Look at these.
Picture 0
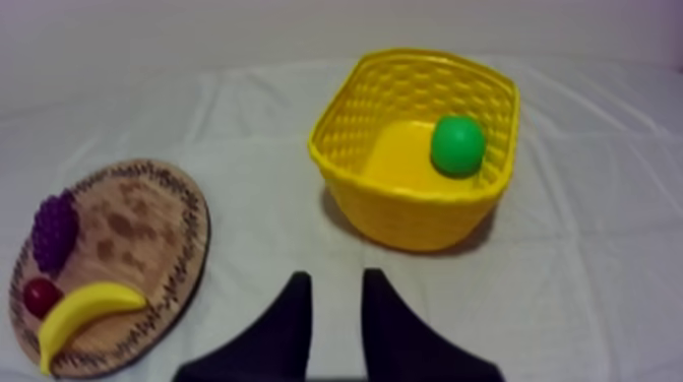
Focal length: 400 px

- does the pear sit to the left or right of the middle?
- Right
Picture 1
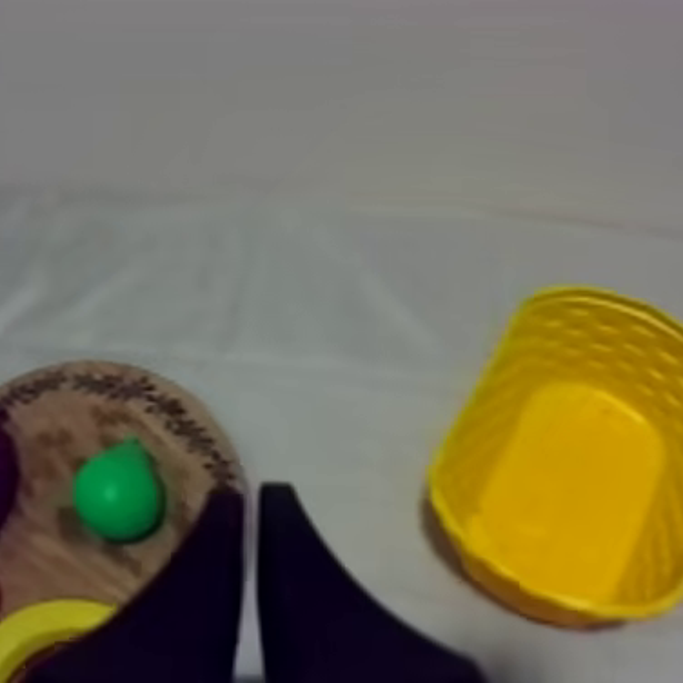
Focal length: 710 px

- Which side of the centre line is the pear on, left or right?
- Left
